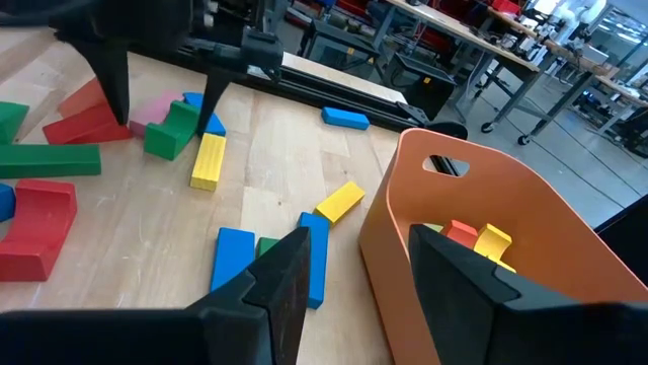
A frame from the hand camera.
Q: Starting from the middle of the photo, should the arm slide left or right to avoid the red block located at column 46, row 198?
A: right
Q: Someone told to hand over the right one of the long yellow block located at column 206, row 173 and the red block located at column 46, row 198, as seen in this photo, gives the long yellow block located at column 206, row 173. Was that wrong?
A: no
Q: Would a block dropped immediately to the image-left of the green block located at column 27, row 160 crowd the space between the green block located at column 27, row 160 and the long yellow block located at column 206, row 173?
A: no
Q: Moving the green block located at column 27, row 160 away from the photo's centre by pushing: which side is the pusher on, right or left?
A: right
